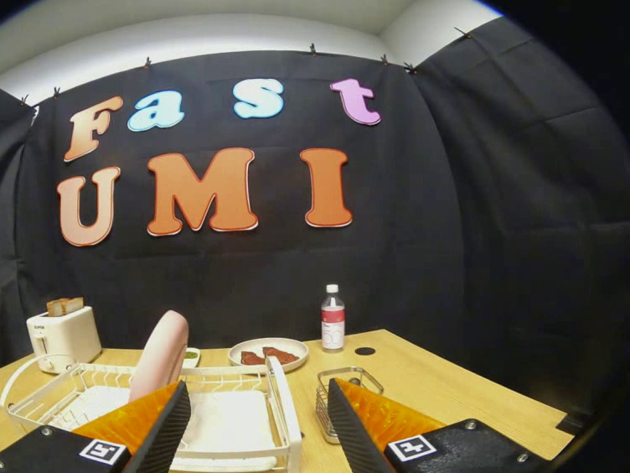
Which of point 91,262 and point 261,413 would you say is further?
point 91,262

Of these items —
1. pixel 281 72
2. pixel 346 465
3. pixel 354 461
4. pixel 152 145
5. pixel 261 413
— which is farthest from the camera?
pixel 281 72

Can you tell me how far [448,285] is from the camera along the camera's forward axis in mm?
970

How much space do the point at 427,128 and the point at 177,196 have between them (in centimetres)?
103.6

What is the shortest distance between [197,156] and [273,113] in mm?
339

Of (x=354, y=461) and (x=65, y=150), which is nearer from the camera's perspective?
(x=354, y=461)

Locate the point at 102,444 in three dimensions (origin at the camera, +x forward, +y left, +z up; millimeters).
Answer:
(41, 64, -75)

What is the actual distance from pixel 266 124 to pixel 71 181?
0.77 metres

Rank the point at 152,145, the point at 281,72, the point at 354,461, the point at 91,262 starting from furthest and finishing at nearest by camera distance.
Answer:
the point at 281,72
the point at 152,145
the point at 91,262
the point at 354,461

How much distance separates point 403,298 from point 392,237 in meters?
0.25

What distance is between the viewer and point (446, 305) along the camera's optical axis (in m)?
0.96

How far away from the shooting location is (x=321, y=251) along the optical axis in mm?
889

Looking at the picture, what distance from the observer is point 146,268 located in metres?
0.74

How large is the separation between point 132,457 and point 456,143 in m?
1.29

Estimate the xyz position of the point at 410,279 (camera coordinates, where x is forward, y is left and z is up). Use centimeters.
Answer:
(94.5, -34.9, -16.5)

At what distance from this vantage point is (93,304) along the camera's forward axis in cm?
67.9

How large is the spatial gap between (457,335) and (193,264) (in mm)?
1061

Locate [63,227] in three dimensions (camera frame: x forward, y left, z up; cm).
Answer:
(67.7, 88.0, 7.7)

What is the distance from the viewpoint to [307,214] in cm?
89.5

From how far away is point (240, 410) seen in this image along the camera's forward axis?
1.126 feet

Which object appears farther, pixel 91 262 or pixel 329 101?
pixel 329 101

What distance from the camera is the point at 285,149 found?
0.91 meters

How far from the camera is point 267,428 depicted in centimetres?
29.8
